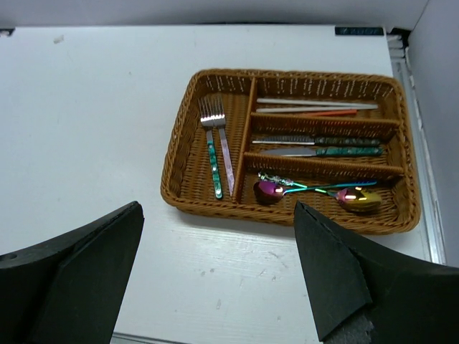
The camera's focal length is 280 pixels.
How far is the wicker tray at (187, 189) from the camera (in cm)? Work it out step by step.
Real size: about 40.1 cm
Edges: (169, 143), (413, 157)
Size in the image = sqrt((413 - 169)^2 + (157 - 143)^2) = 244 px
Distance = focal length * real size / size in the image = 280 * 40.1 / 244 = 46.0 cm
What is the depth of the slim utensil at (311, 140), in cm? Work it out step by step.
Real size: about 21.9 cm
Edges: (259, 138), (380, 143)
Size in the image = sqrt((380 - 259)^2 + (143 - 138)^2) = 121 px
Distance = focal length * real size / size in the image = 280 * 21.9 / 121 = 50.7 cm
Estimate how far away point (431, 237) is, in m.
0.450
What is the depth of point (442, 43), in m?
0.526
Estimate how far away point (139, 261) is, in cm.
47.1
